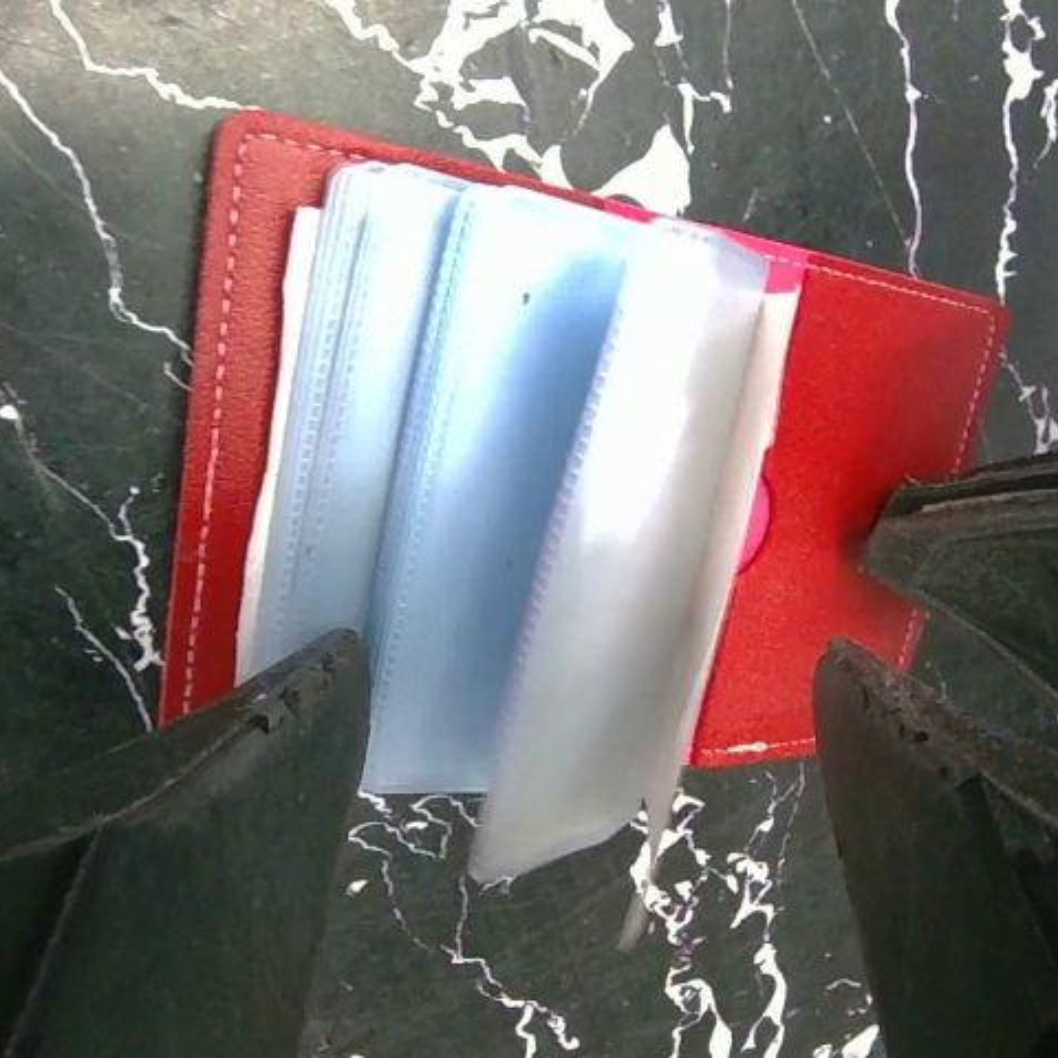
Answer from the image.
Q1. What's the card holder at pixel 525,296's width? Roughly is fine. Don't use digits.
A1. one inch

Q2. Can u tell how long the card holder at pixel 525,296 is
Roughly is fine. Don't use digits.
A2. four inches

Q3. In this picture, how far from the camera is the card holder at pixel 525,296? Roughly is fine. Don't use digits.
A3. six inches

